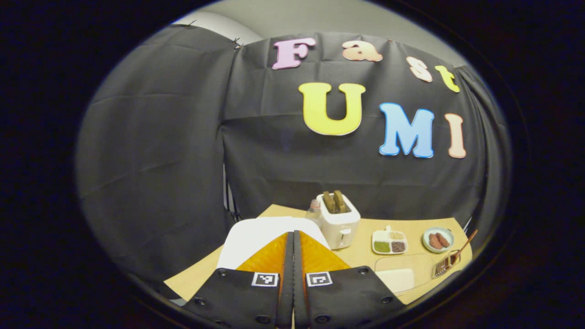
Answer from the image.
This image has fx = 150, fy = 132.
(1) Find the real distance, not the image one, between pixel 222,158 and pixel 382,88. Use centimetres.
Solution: approximately 107.5 centimetres
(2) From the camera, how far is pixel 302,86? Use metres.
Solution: approximately 0.705 metres
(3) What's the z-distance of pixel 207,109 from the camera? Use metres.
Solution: approximately 0.684 metres
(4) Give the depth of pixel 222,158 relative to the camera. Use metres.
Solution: approximately 0.851 metres
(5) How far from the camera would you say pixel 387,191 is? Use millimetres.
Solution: approximately 685 millimetres
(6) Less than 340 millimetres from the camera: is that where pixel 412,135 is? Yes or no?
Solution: no
